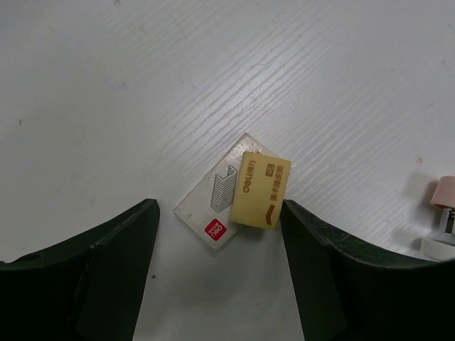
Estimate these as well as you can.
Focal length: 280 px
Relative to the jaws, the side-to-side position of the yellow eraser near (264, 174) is 2.2 centimetres right.
